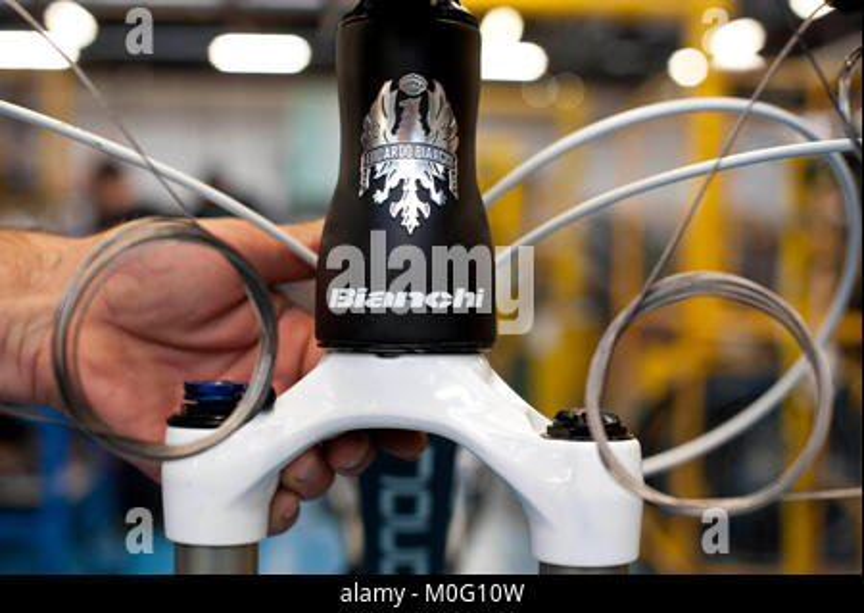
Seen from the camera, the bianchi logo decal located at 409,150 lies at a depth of 48.2 centimeters.
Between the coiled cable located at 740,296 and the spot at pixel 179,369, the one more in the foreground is the coiled cable located at 740,296.
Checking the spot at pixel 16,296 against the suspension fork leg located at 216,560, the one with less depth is the suspension fork leg located at 216,560.
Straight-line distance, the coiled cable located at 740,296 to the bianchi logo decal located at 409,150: 12.9 centimeters.
